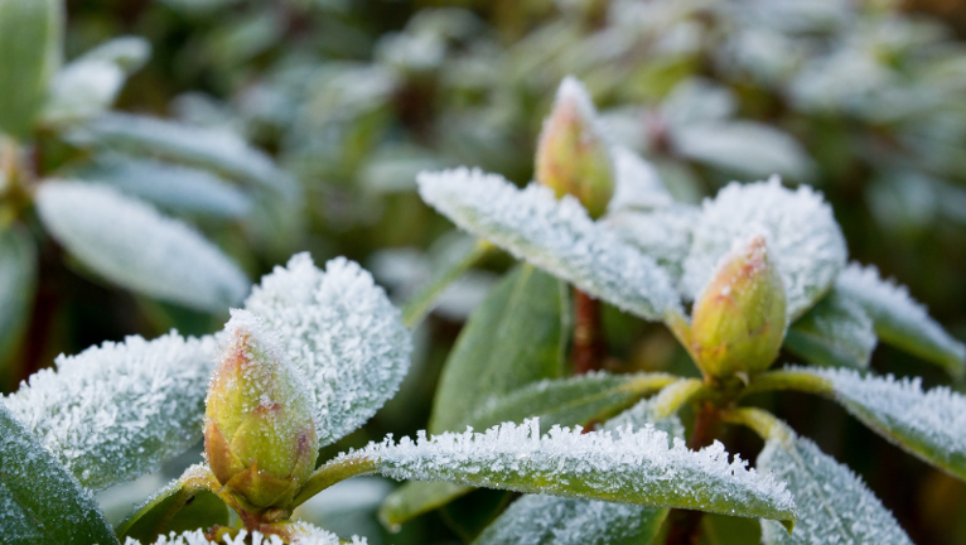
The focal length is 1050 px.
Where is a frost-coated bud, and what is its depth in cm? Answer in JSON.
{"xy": [257, 419], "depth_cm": 14.2}
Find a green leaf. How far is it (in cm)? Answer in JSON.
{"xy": [184, 146], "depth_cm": 29.7}
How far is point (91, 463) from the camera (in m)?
0.16
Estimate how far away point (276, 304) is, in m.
0.17
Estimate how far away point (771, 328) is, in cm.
17.8
